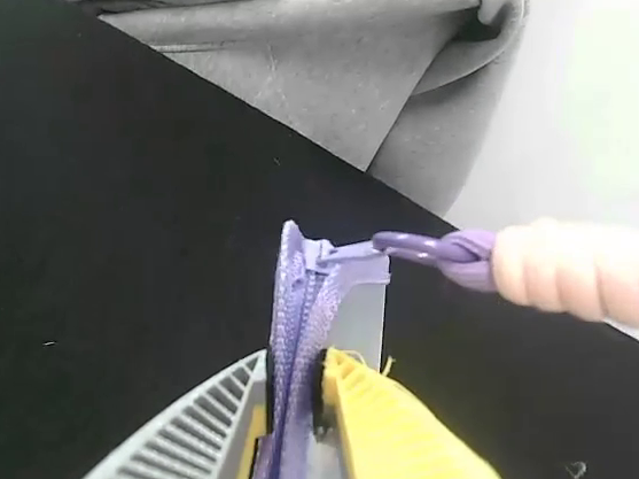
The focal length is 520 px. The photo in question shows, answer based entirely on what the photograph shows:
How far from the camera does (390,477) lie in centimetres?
8.6

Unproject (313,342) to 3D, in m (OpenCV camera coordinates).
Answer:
(-0.002, 0.027, 0.138)

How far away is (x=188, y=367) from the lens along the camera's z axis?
0.859 ft

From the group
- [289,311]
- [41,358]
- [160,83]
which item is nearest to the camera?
[289,311]

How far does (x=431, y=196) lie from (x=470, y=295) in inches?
6.04

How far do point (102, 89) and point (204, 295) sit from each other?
0.132 metres

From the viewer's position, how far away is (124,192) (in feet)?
0.917

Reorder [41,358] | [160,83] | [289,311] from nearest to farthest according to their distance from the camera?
[289,311], [41,358], [160,83]

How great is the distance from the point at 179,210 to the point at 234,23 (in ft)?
0.512

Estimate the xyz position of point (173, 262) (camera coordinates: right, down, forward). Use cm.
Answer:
(-7.9, 1.2, 28.0)

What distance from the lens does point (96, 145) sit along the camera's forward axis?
0.281 metres

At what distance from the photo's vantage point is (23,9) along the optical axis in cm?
28.6

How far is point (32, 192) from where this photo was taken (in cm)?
25.2

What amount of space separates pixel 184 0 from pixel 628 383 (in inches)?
19.80

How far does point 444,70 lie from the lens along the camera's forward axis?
0.427 m

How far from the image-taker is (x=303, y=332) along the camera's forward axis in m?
0.137

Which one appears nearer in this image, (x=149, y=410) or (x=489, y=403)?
(x=149, y=410)

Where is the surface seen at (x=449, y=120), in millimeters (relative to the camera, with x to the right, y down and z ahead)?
(115, -106, 468)

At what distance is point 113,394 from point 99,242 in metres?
0.075

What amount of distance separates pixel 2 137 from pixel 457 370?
31.4 centimetres

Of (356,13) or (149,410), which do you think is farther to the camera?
(356,13)

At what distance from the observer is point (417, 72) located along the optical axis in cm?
42.5
